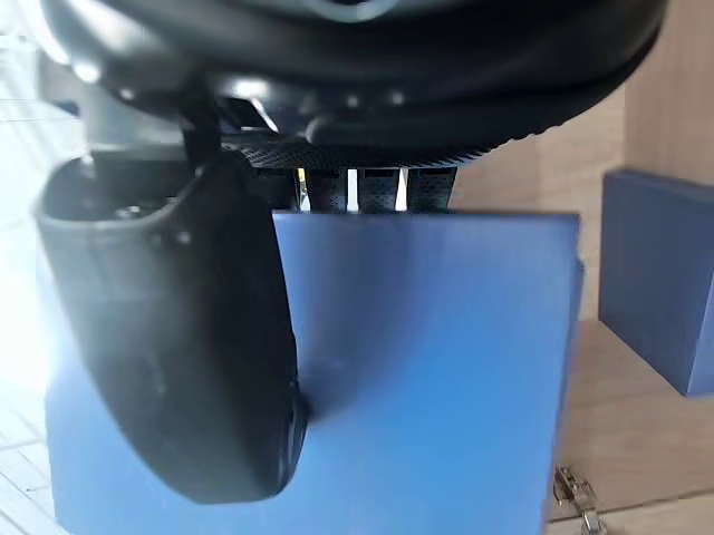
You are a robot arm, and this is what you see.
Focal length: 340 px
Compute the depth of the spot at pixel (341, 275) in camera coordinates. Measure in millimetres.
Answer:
95
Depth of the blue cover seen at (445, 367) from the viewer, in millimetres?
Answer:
103
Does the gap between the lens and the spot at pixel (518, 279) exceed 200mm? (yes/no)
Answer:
no
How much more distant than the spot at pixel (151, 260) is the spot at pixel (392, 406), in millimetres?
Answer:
56
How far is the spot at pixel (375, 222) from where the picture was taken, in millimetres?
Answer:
93
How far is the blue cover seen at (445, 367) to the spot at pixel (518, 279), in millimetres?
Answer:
34
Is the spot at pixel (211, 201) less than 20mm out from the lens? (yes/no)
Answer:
no
